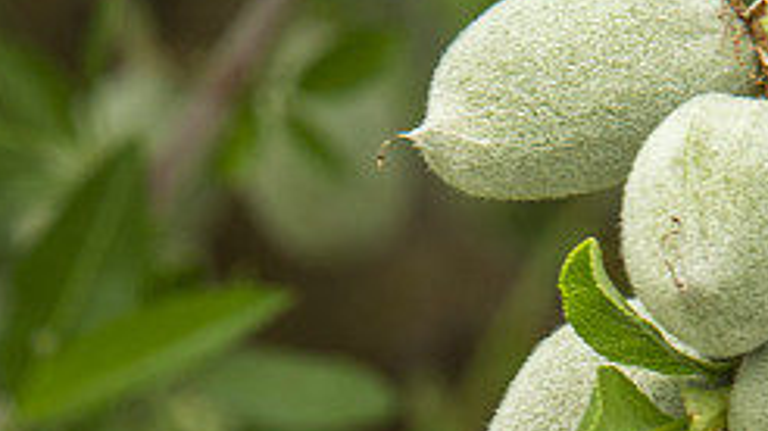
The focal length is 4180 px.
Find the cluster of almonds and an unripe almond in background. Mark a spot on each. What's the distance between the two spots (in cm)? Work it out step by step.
Cluster of almonds: pixel (728, 282), depth: about 39.6 cm
Unripe almond in background: pixel (576, 79), depth: about 42.1 cm
Difference across the image: about 2.6 cm
Depth difference = 42.1 - 39.6 = 2.5 cm
Total distance = sqrt(difference across the image^2 + depth difference^2) = sqrt(2.6^2 + 2.5^2) = 3.6 cm
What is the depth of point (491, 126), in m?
0.426
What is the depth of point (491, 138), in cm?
42.7
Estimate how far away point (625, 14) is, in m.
0.421
